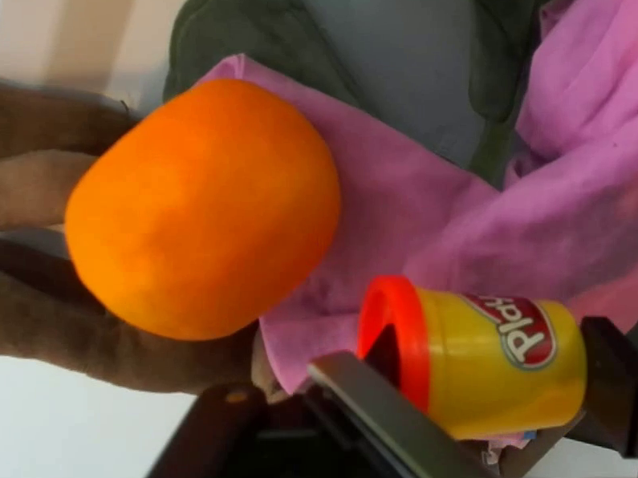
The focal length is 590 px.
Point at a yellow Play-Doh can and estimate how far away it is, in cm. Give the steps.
Pixel: (487, 370)
Edges: (358, 346), (586, 385)
Size in the image = √((586 − 358)² + (385 − 346)²) = 231 px
Physical size ≈ 6.0 cm
Depth = focal length × physical size ÷ size in the image = 590 × 6.0 ÷ 231 = 15.3 cm
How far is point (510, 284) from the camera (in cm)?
18.7
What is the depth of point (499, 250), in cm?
18.1
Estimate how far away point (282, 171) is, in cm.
14.8
